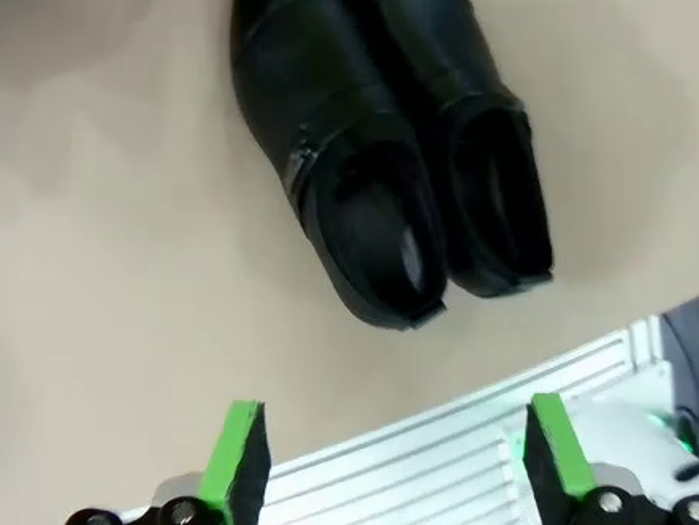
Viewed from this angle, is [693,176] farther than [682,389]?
No

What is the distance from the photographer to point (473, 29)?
0.348 metres

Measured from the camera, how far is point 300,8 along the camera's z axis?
1.076 feet

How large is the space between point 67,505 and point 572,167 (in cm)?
48.3

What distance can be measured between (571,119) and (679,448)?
14.65 inches

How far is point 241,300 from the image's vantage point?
1.291 ft

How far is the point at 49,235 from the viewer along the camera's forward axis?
35.9cm

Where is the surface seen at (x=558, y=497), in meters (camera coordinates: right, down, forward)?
(0.045, 0.052, 0.114)

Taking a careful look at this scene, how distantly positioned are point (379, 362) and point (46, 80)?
1.028ft

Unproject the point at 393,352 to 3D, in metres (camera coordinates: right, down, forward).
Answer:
(0.032, 0.067, 0.423)

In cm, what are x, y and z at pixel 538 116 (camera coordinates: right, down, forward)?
(14.5, -11.4, 42.1)

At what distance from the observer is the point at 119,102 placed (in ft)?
1.171

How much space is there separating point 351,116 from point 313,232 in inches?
2.78

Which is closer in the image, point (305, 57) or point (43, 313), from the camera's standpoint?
point (305, 57)

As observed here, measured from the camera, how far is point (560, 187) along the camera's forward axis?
433 millimetres

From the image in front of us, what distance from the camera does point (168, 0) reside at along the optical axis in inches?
13.90

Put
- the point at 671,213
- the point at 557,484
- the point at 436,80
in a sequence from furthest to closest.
1. the point at 671,213
2. the point at 436,80
3. the point at 557,484

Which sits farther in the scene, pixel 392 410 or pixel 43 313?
pixel 392 410

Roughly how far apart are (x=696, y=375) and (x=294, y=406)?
169.4 cm

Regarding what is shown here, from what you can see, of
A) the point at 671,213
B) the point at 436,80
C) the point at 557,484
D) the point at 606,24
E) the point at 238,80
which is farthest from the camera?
the point at 671,213

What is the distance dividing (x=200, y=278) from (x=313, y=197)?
4.65 inches

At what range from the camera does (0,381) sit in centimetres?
36.3

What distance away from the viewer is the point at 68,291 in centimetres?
36.7
